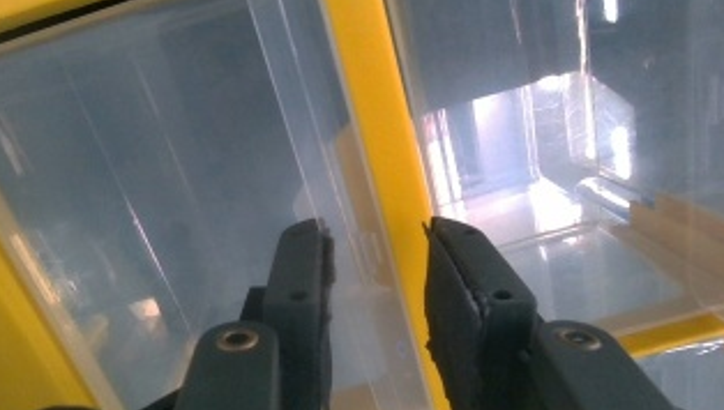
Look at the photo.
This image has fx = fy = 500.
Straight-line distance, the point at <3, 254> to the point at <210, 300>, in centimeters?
Best guess: 4.1 cm.
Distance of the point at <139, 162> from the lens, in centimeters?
Its depth is about 9.5 cm.
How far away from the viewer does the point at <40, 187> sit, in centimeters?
Its depth is about 9.3 cm.
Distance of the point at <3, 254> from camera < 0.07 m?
No
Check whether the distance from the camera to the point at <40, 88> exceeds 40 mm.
Yes
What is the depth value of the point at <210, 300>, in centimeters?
It's roughly 11.0 cm from the lens.
